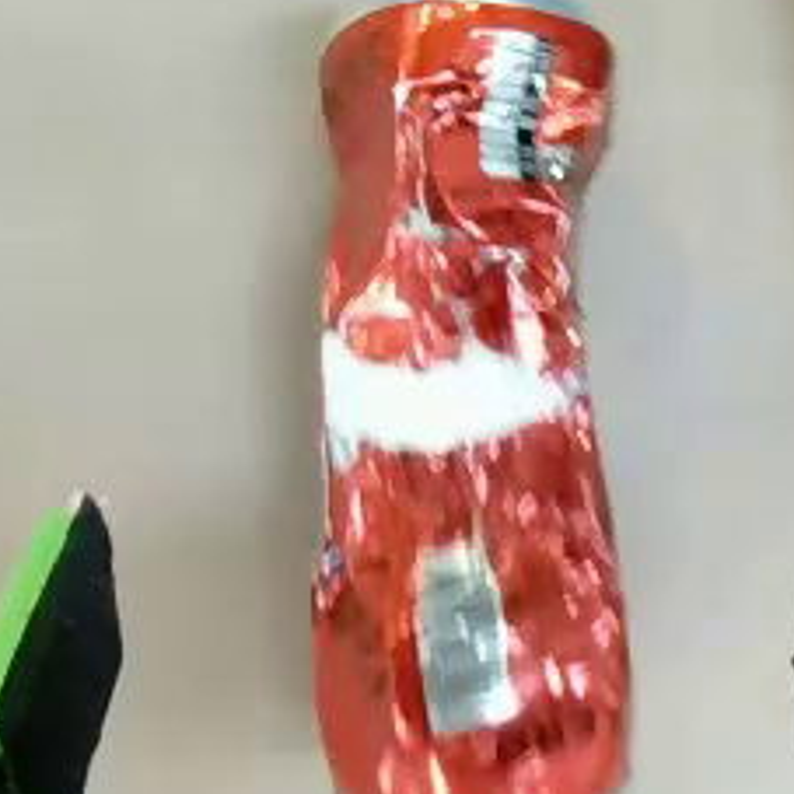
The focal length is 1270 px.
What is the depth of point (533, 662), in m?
0.188
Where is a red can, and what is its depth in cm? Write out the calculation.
Position in the image: (473, 666)
Edges: (327, 414), (592, 414)
Span in pixels = 592 - 327 = 265 px
Actual span ~ 4.2 cm
Depth = focal length * actual span / span in pixels = 1270 * 4.2 / 265 = 20.1 cm
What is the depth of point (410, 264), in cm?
19.2
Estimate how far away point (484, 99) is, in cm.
19.1
